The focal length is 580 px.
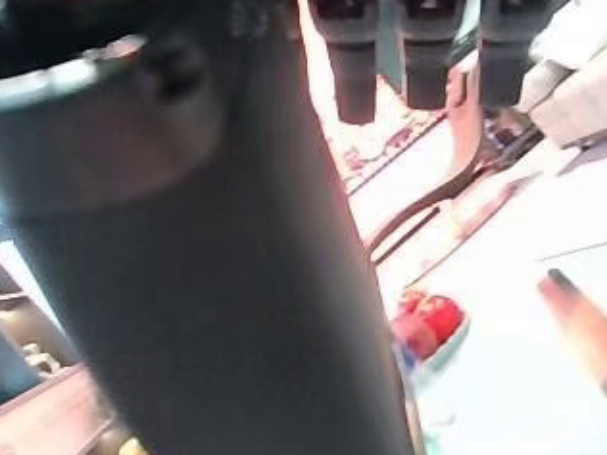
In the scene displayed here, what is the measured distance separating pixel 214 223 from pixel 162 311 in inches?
0.55

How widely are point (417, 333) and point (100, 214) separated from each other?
0.679m

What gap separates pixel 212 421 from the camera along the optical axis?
87 mm

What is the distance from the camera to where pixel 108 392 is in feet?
0.270

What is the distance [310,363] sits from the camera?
0.269ft

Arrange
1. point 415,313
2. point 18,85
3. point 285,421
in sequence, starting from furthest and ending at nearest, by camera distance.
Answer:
1. point 415,313
2. point 285,421
3. point 18,85

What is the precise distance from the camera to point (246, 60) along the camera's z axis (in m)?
0.066

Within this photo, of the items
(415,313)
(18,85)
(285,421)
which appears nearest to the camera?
(18,85)

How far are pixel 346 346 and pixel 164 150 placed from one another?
0.036 m

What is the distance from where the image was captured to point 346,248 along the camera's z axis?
0.078 meters

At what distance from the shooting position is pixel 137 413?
0.084 metres

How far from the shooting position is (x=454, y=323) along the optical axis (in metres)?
0.731

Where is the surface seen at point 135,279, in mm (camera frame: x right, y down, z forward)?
(-20, 6, 73)

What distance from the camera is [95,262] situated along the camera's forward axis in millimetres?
71

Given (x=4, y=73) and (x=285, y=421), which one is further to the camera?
(x=285, y=421)

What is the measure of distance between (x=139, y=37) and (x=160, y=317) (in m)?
0.035

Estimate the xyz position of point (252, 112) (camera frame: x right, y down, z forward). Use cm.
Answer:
(-0.6, -1.4, 6.7)

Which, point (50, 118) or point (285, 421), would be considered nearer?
point (50, 118)

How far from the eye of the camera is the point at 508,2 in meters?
0.101

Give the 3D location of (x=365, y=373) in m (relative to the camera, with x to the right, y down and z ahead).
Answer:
(0.009, 0.020, 0.084)

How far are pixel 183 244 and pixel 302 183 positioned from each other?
0.62 inches
